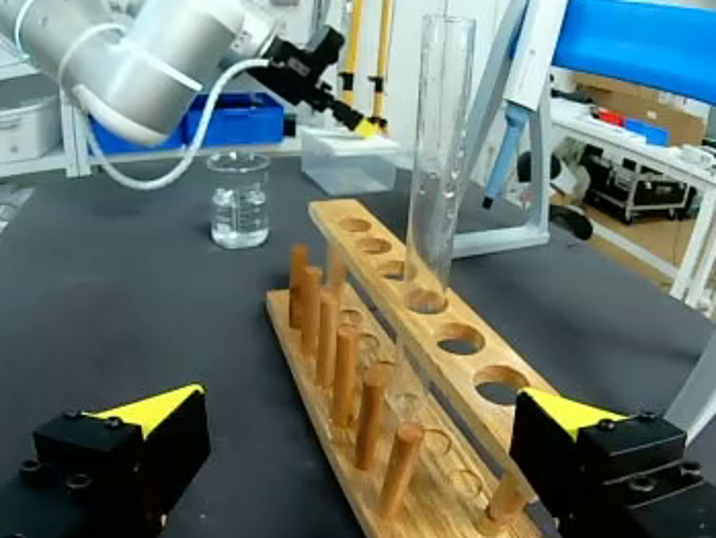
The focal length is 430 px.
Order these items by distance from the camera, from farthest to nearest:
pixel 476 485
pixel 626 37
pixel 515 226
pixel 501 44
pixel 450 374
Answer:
pixel 515 226
pixel 501 44
pixel 626 37
pixel 476 485
pixel 450 374

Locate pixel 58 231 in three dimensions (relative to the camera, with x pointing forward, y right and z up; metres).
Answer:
(0.420, -0.353, 0.039)

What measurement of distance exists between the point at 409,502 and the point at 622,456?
0.472 ft

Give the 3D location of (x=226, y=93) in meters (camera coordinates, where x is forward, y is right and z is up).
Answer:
(2.098, -0.704, 0.925)

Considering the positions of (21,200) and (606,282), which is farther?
(21,200)

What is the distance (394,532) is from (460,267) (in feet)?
0.95

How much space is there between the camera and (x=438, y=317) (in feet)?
0.62

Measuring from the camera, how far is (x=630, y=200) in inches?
106.67

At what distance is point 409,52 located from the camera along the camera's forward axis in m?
2.36

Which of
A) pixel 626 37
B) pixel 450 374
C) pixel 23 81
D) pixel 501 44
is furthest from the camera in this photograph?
pixel 23 81

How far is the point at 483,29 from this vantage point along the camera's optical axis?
2.48 meters

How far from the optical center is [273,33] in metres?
0.47

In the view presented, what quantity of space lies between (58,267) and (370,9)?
2320mm

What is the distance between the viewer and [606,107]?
8.932 ft

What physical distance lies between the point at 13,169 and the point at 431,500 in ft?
6.50

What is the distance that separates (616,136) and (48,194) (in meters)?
1.98

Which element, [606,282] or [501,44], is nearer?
[501,44]

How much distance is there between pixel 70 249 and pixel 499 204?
1.803 feet

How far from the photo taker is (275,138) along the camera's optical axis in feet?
5.71

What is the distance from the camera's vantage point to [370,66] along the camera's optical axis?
2283 millimetres

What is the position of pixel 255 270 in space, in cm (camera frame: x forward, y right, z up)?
(38.4, -9.2, -0.1)

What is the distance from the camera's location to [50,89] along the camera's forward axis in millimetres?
1657
